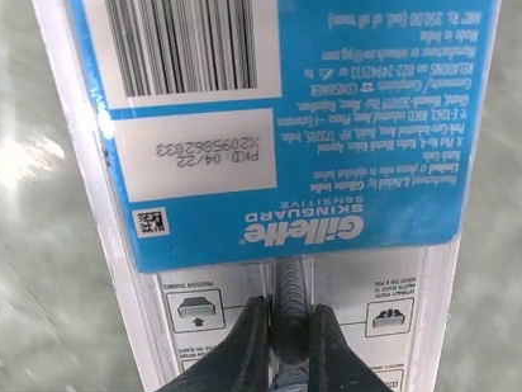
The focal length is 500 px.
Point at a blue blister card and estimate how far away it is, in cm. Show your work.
Position in the image: (286, 94)
Opposite edges: (95, 109), (479, 109)
Size in pixels = 479 − 95 = 384 px
True size ≈ 8.4 cm
Depth = focal length × true size / size in pixels = 500 × 8.4 / 384 = 10.9 cm
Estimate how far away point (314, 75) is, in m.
0.104
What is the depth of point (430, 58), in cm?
10.4
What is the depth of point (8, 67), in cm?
12.2
